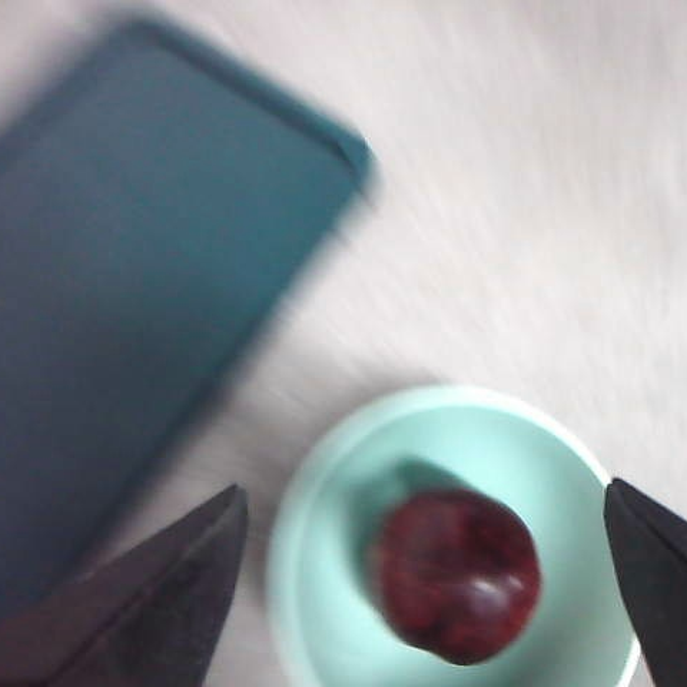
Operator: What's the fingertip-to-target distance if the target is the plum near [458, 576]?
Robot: about 0.093 m
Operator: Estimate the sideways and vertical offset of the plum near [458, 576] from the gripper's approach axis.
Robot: right 0.008 m and down 0.069 m
